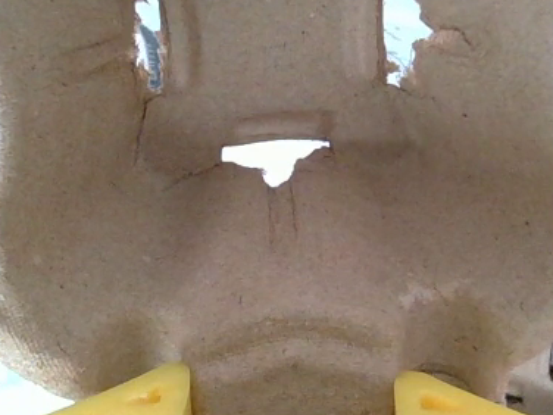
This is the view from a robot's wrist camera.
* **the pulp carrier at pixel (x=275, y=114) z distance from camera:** 10.9 cm
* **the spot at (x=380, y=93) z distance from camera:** 10.8 cm
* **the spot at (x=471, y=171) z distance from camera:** 9.6 cm
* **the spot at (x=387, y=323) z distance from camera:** 8.8 cm
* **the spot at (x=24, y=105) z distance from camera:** 7.8 cm
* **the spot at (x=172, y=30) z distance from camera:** 10.0 cm
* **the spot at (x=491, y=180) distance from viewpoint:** 9.3 cm
